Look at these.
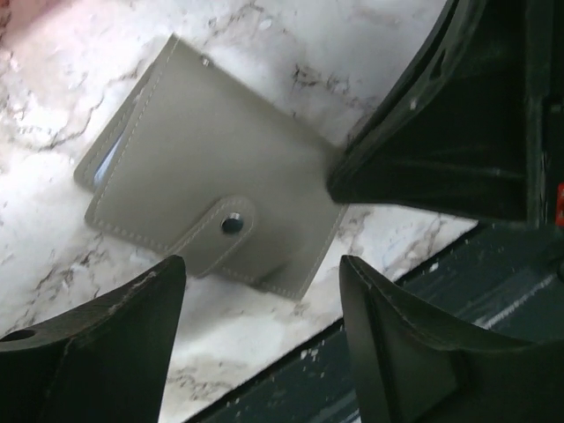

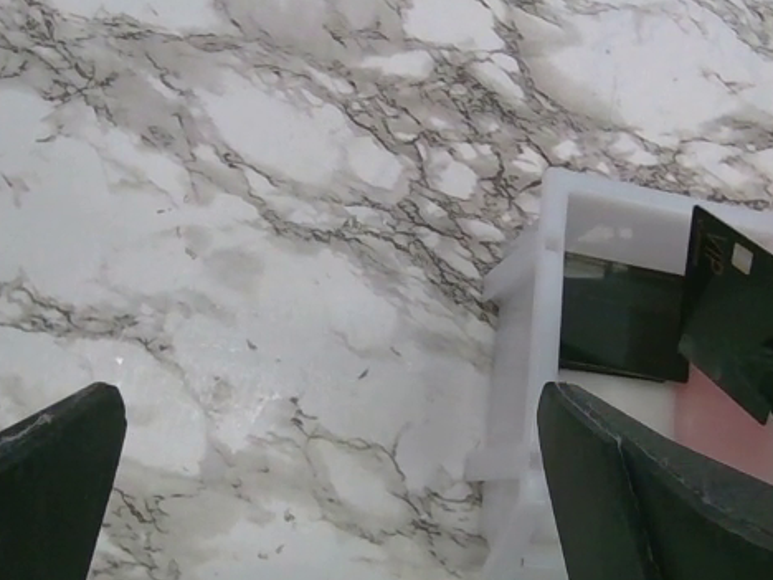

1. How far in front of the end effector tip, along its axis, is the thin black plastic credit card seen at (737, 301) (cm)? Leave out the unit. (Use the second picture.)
9.6
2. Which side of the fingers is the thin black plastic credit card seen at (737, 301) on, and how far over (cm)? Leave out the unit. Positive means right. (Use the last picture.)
+15.0
